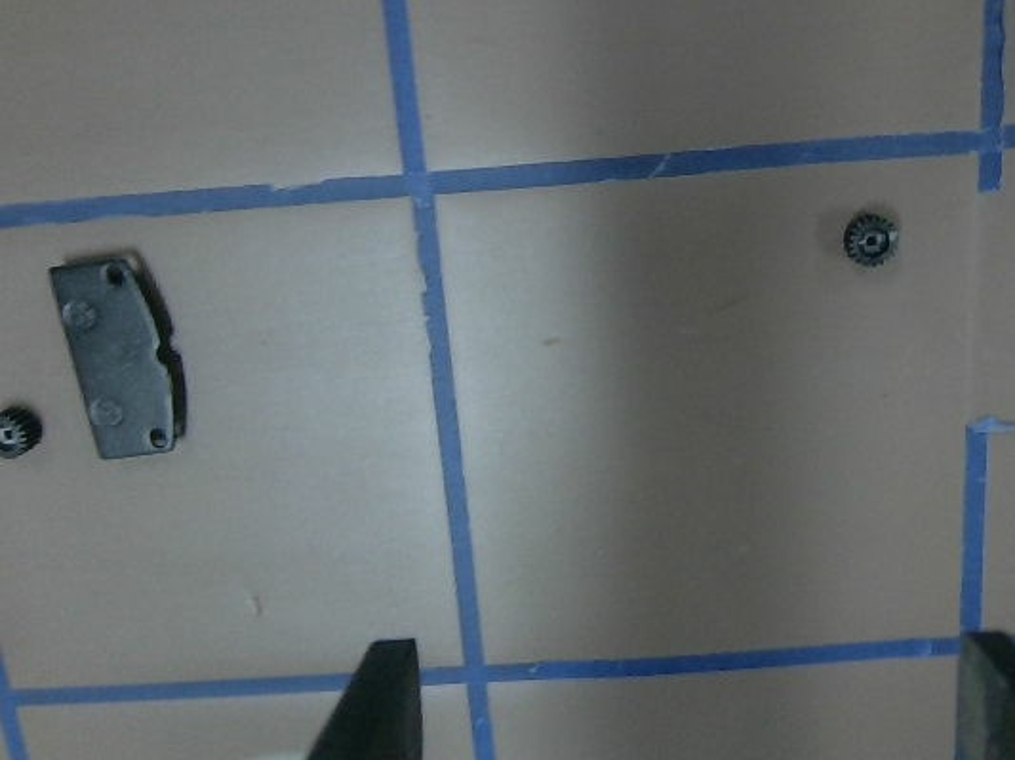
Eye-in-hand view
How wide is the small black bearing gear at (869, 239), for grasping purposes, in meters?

0.022 meters

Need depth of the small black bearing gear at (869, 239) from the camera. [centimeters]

37.5 centimeters

